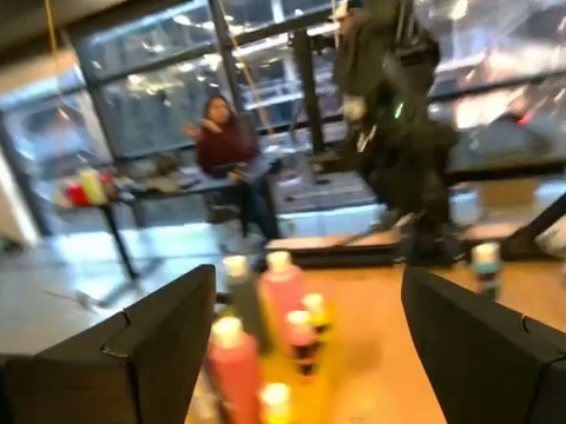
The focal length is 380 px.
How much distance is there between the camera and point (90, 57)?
3813 mm

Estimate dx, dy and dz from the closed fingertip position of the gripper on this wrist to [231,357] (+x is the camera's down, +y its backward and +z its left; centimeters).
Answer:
(13.1, -28.4, 6.1)

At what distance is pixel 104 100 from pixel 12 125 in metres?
1.345

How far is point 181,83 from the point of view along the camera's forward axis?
3669 millimetres

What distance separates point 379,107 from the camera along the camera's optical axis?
0.481 meters

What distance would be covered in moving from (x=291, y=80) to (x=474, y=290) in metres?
3.113

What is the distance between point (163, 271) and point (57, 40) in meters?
2.672

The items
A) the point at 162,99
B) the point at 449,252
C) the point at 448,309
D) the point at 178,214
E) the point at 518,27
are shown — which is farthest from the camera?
the point at 178,214

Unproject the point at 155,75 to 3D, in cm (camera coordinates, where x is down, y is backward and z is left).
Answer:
(-133.7, -371.4, 125.8)

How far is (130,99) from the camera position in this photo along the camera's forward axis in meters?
3.858

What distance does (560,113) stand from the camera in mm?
3028

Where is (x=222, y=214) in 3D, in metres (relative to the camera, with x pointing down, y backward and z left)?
(0.031, -3.825, 0.612)

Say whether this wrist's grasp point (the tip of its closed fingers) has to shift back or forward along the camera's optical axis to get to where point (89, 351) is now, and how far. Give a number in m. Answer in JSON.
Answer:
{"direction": "back", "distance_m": 0.052}

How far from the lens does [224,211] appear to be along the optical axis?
379.3 centimetres

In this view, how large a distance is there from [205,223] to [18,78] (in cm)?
259.8

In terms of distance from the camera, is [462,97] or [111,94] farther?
[111,94]

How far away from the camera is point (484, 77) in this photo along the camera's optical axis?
307.7cm

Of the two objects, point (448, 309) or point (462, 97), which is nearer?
point (448, 309)

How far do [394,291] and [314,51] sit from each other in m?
0.847

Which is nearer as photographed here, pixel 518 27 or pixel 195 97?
pixel 518 27

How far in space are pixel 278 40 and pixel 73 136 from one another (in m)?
2.519

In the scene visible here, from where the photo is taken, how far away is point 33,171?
4.479 meters

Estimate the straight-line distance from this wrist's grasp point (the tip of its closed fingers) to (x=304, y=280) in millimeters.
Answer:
704

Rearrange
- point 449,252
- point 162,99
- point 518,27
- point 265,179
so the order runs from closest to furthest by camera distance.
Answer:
point 449,252
point 265,179
point 518,27
point 162,99

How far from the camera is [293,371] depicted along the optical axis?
55.0 centimetres

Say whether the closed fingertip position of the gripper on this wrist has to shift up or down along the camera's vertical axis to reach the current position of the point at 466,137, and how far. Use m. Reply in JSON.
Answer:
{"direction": "up", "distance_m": 0.274}

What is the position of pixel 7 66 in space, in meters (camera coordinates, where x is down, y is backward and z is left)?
(-1.580, -4.033, 2.989)
